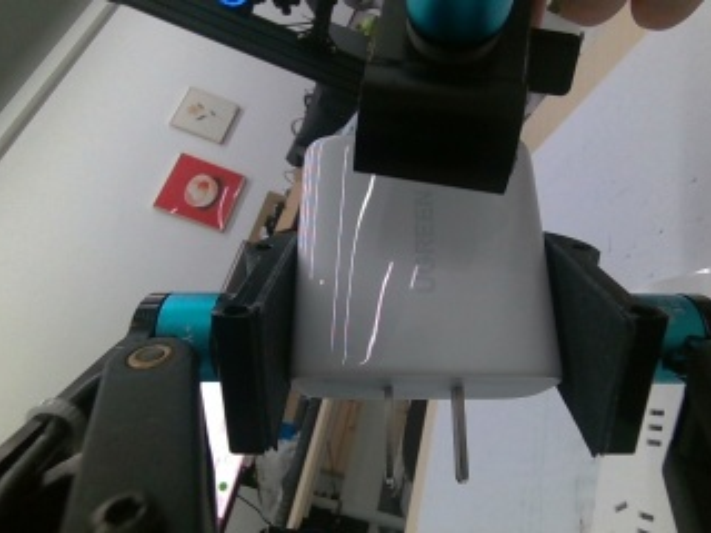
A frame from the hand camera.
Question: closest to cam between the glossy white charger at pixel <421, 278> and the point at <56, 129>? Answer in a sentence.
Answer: In the comparison between the glossy white charger at pixel <421, 278> and the point at <56, 129>, the closer to the camera is the glossy white charger at pixel <421, 278>.

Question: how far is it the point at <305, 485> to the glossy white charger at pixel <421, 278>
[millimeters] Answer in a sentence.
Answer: The straight-line distance between the point at <305, 485> and the glossy white charger at pixel <421, 278> is 1420 millimeters.

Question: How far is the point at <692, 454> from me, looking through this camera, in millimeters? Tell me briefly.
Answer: The depth of the point at <692, 454> is 68 millimeters.

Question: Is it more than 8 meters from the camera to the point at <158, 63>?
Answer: No

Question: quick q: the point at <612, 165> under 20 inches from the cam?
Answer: Yes

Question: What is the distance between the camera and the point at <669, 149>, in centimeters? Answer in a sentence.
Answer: The range from the camera to the point at <669, 149> is 29.7 centimeters.

